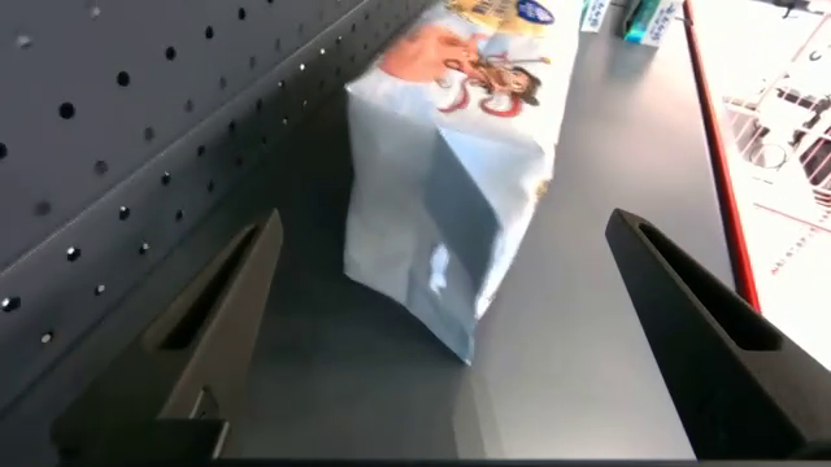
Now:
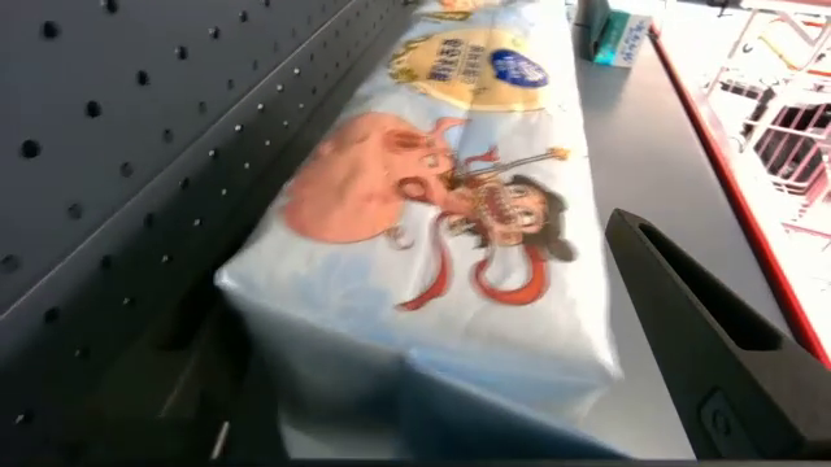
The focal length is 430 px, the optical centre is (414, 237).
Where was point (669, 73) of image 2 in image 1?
[694, 56]
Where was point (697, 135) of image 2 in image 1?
[702, 111]
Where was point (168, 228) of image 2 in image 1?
[269, 113]
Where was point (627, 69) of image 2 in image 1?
[654, 48]
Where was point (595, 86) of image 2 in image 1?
[622, 60]
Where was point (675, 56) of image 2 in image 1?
[704, 42]
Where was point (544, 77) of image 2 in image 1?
[551, 19]
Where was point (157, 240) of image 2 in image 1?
[263, 119]
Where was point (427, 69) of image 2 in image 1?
[472, 6]
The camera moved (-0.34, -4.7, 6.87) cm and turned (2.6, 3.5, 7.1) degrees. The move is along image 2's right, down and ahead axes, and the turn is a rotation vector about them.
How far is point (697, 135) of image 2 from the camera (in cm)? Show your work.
Same point in image 1: (702, 111)
Lens distortion: small
Without the rotation = (702, 111) rotated by (-2.6, -3.5, -7.1) degrees = (646, 105)
Parallax in x = 646 - 697 = -51 px
Pixels from centre = 646 - 414 = 232 px
Depth = (focal length · move right - pixels from centre · move ahead) / parallax = (430 · (-0.34) - 232 · 6.87) / (-51) = (-146.2 - 1593.84) / (-51) = -1740.04 / (-51) = 34.1 cm
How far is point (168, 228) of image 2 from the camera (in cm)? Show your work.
Same point in image 1: (269, 113)
Lens distortion: small
Without the rotation = (269, 113) rotated by (-2.6, -3.5, -7.1) degrees = (228, 152)
Parallax in y = 152 - 228 = -76 px
Pixels from centre = 152 - 237 = -85 px
Depth = (focal length · move down - pixels from centre · move ahead) / parallax = (430 · (-4.7) - (-85) · 6.87) / (-76) = (-2021 - (-583.95)) / (-76) = -1437.05 / (-76) = 18.9 cm
